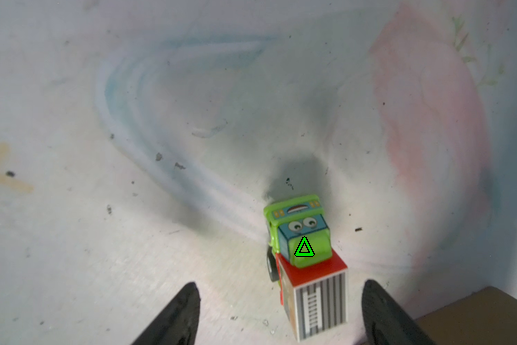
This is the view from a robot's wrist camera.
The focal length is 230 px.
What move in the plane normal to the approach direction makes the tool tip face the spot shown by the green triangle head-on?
right by 1.2cm / up by 1.0cm

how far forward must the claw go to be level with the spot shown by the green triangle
1.3cm

